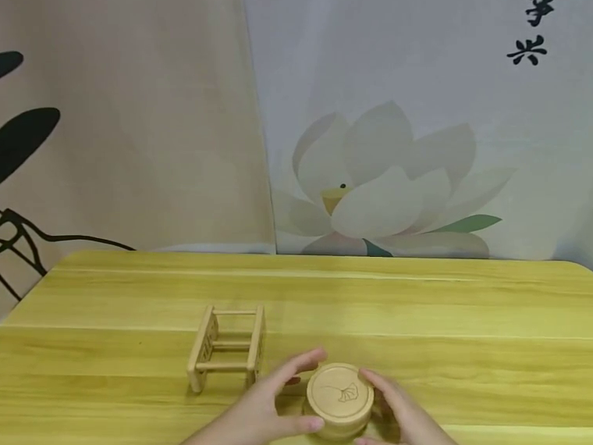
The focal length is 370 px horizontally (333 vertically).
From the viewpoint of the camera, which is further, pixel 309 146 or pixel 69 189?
pixel 69 189

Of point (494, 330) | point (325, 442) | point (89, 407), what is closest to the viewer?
point (325, 442)

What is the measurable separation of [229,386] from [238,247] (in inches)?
11.46

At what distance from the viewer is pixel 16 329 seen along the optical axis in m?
0.582

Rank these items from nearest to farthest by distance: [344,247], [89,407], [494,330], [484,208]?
[89,407]
[494,330]
[484,208]
[344,247]

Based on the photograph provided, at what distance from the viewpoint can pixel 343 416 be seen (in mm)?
400

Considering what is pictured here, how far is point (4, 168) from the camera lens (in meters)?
0.605

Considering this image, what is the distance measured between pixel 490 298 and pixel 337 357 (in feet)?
0.928

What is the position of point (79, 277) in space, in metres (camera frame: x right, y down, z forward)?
(-0.374, 0.105, 0.681)

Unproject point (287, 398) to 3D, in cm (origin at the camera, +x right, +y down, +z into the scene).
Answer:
(-1.0, 24.6, 47.7)

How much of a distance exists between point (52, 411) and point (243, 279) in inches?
11.96

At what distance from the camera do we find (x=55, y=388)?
499mm

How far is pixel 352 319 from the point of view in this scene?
58.1 cm

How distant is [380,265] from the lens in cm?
67.5

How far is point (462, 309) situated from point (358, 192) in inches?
10.70

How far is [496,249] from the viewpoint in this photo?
0.690 meters

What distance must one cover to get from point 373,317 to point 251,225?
0.276 m

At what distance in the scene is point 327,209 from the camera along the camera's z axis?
662mm

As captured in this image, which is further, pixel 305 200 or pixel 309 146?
pixel 305 200

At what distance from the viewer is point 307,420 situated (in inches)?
14.40

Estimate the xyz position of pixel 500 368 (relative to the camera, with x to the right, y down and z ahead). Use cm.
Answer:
(28.3, 22.4, 49.8)

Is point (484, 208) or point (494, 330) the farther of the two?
point (484, 208)

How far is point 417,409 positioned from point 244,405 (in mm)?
186
